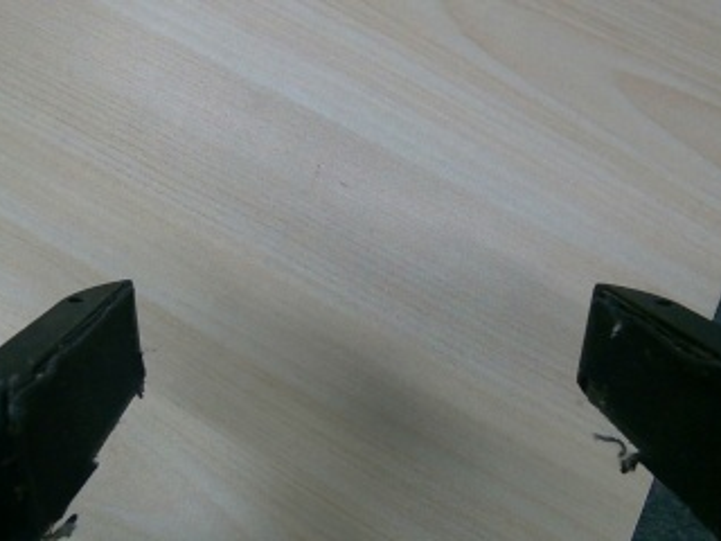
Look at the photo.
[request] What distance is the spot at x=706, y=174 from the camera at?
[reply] 17.4 centimeters.
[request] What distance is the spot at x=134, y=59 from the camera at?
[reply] 16.2 centimeters.
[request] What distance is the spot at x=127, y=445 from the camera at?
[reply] 13.5 centimeters.
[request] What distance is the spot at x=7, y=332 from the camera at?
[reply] 13.8 centimeters.
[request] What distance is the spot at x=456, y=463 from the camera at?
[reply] 14.5 centimeters.
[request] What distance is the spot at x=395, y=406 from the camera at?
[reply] 14.6 centimeters.
